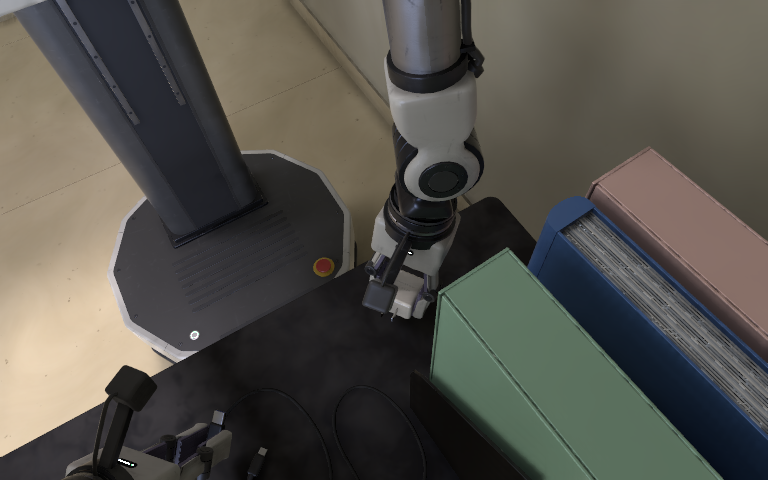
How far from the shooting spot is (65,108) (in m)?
1.851

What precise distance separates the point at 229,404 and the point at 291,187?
2.547ft

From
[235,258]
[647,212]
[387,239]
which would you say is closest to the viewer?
[647,212]

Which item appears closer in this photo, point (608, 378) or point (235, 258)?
point (608, 378)

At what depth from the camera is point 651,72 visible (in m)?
0.751

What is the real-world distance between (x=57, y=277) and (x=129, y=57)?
91.8cm

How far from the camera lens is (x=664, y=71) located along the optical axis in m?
0.732

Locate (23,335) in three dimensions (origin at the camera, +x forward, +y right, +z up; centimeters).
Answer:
(142.7, -94.9, -25.1)

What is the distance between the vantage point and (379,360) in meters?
0.632

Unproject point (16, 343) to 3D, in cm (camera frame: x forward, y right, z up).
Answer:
(141.6, -96.0, -27.0)

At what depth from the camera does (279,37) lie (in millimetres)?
1993

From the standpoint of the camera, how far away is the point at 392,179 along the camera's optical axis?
163.9cm

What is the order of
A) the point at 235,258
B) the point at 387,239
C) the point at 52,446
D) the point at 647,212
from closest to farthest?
1. the point at 647,212
2. the point at 387,239
3. the point at 52,446
4. the point at 235,258

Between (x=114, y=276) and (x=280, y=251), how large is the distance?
37.4 centimetres

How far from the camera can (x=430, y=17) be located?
1.093ft

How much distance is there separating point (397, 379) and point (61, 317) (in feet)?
3.964

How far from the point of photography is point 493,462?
39.2 centimetres

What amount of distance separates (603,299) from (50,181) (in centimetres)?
180.2

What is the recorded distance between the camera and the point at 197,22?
6.748 feet

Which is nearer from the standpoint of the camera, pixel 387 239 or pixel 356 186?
pixel 387 239

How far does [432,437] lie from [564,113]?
637mm

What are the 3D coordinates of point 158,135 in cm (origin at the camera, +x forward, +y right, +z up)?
(99.7, -41.5, 19.2)

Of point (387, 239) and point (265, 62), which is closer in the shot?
point (387, 239)
